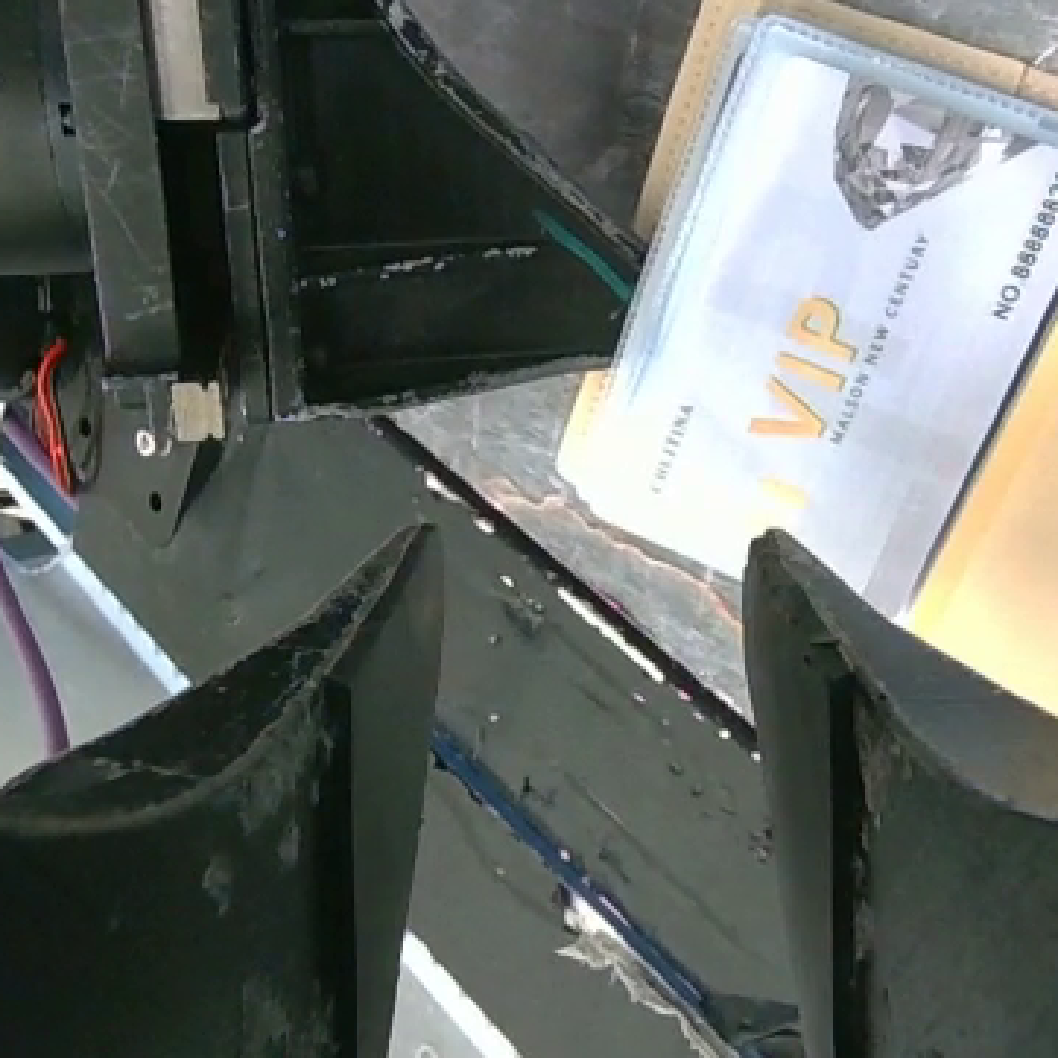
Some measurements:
Depth to the white VIP card near column 866, row 255, please. Say it as you would aloud.
eight inches
Does the white VIP card near column 866, row 255 fit in 5.3 inches of space side to side? Return a boolean.
true
What's the physical length of the white VIP card near column 866, row 255? Say it as you would aloud.
four inches
